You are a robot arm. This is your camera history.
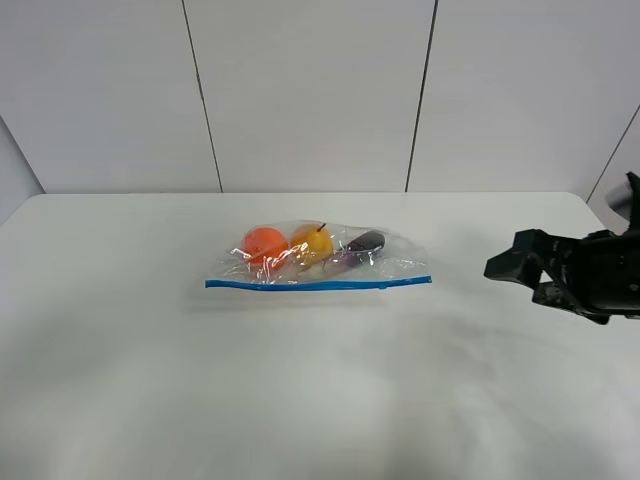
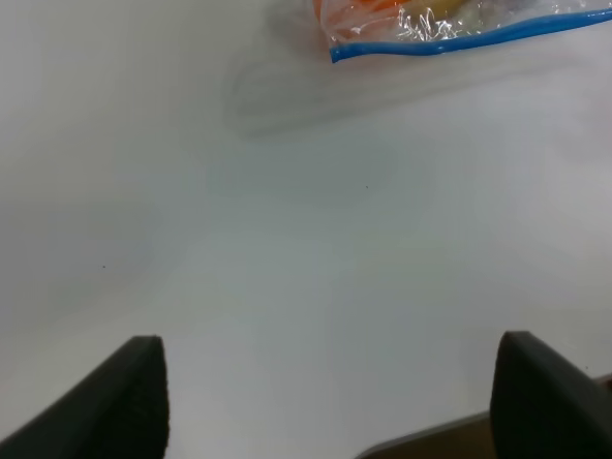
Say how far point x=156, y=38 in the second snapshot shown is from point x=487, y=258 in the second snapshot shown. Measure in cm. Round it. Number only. 35
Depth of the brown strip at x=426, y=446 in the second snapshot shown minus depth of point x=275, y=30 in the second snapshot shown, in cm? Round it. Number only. -23
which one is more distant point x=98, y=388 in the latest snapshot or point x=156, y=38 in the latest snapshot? point x=156, y=38 in the latest snapshot
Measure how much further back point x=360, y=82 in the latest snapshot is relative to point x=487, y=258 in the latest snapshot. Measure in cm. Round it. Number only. 11
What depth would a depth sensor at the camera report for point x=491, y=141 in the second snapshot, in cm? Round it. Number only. 51
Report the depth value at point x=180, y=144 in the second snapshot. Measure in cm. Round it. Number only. 50
